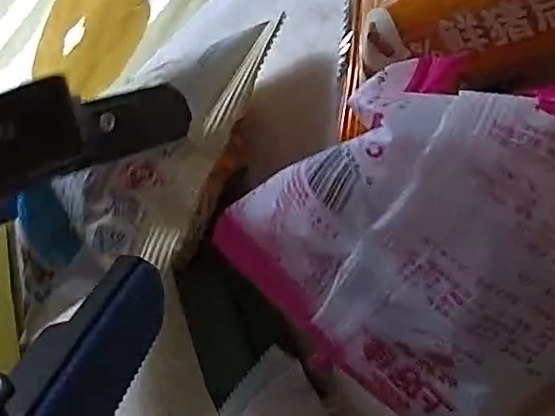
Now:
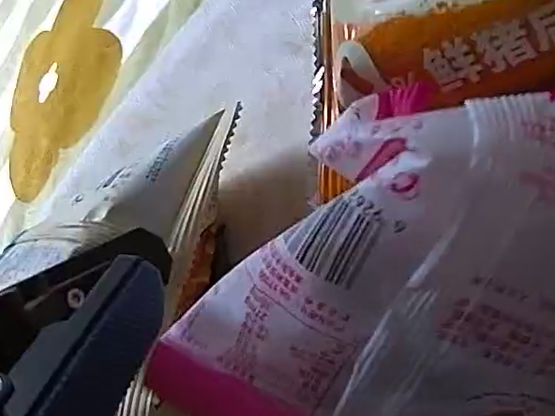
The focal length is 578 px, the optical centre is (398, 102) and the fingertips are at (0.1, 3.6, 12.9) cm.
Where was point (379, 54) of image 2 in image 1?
[402, 21]
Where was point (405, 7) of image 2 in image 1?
out of view
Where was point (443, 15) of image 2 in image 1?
out of view
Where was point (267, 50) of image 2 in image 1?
[298, 15]
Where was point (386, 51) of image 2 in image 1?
[408, 19]
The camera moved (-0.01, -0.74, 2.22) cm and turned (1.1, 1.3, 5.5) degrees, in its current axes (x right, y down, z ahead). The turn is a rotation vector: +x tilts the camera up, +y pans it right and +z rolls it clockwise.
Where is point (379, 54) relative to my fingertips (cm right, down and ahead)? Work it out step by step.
In image 1: (402, 21)
Lens distortion: small
Corrected for the turn = (402, 21) rotated by (-1.1, -1.3, -5.5) degrees = (382, 33)
Shift in y = 33 - 54 = -21 px
Pixels from centre = 33 - 102 = -69 px
Depth = (focal length × move down - pixels from centre × move ahead) / shift = (578 × (-0.74) - (-69) × 2.22) / (-21) = (-427.72 - (-153.18)) / (-21) = -274.54 / (-21) = 13.1 cm
Right of the camera = (x - centre x) × depth / focal length = (379 - 398) × 13.1 / 578 = -0.4 cm
Down from the camera = (y - centre y) × depth / focal length = (54 - 102) × 13.1 / 578 = -1.1 cm
From the fingertips = (right, down, depth) - fingertips = (-0.4, -1.1, 13.1) - (0.1, 3.6, 12.9) = (-0.5, -4.7, 0.2) cm
Would the fingertips close on that exact spot? no
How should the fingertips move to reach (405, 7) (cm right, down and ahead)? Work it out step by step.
In image 1: out of view, so can't triangulate
Estimated depth ≈ 12.5 cm
Right of the camera = (x - centre x) × depth / focal length = (405 - 398) × 12.5 / 578 = 0.2 cm
Down from the camera = (y - centre y) × depth / focal length = (7 - 102) × 12.5 / 578 = -2.1 cm
From the fingertips = (right, down, depth) - fingertips = (0.2, -2.1, 12.5) - (0.1, 3.6, 12.9) = (0.1, -5.7, -0.4) cm
Would the fingertips close on that exact spot? no
